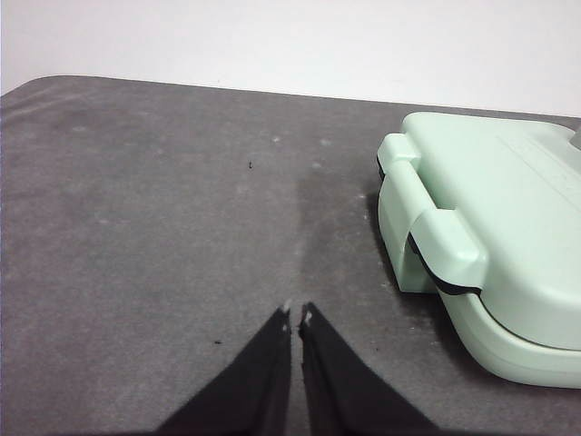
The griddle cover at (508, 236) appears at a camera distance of 0.223 m.
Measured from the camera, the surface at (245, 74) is 0.681 m away.
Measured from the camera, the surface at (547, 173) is 0.292 m away.
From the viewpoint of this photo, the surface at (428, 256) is 0.241 m away.
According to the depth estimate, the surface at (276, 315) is 0.110 m from the camera.
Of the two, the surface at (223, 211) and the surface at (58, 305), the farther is the surface at (223, 211).
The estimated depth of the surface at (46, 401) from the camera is 0.215 m.
